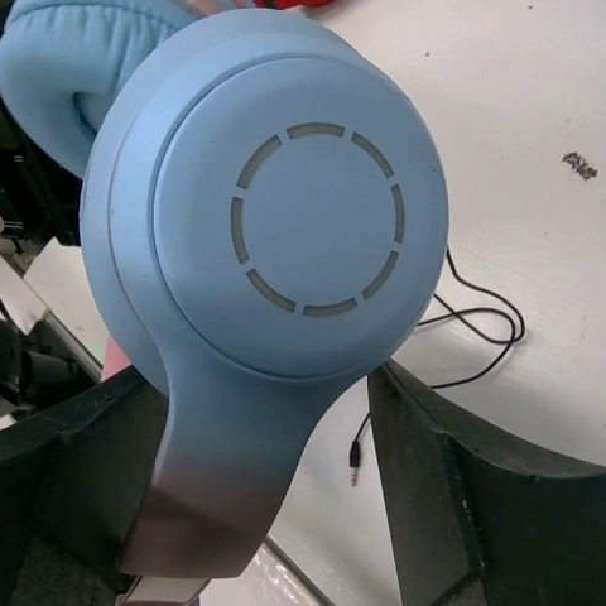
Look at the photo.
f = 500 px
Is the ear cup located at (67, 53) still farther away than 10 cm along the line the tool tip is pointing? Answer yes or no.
No
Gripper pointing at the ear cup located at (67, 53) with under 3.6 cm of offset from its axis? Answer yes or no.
No
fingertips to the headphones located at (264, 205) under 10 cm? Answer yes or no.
Yes
